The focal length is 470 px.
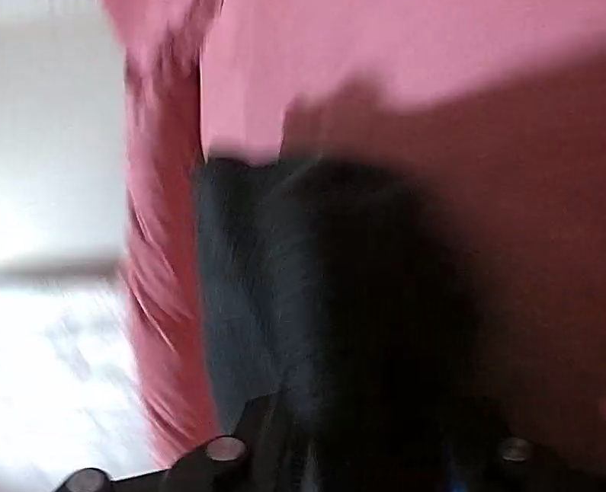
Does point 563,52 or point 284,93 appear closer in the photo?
point 563,52

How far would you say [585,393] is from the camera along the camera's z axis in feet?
0.289

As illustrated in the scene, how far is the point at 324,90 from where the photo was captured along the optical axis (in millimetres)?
229

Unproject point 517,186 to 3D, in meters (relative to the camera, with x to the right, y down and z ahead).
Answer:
(0.052, -0.015, 0.106)

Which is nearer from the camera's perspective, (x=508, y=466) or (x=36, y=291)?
(x=508, y=466)

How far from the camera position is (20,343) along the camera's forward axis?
265.4 cm

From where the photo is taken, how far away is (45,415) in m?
2.801

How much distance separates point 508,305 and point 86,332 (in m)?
2.996

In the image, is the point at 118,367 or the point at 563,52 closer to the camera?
the point at 563,52

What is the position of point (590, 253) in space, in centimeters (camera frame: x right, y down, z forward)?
(6.0, 0.2, 8.6)

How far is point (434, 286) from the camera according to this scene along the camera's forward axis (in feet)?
0.431

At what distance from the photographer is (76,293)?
265.0 centimetres

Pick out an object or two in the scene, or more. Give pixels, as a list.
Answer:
- black pants (333,279)

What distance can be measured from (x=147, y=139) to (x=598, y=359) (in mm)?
1038

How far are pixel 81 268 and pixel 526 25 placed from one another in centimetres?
309.2

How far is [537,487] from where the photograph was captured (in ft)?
0.213

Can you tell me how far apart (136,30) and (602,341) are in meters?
1.014

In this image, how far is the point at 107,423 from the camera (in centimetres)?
287.5
